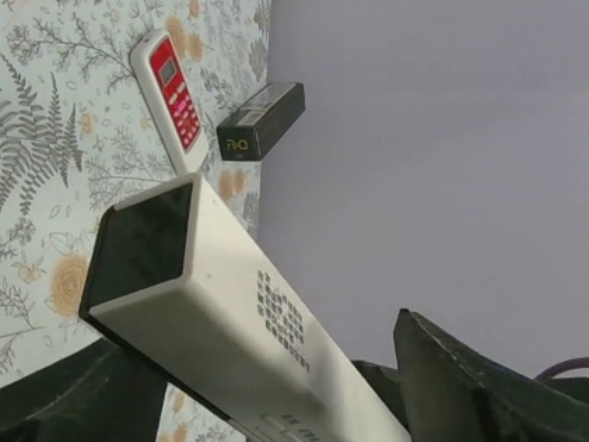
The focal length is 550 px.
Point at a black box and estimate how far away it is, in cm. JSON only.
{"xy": [258, 125], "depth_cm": 61.2}
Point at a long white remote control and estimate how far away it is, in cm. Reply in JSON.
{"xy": [157, 69], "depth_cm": 46.6}
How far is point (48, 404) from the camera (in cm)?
8.2
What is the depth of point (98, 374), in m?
0.10
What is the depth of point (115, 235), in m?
0.10
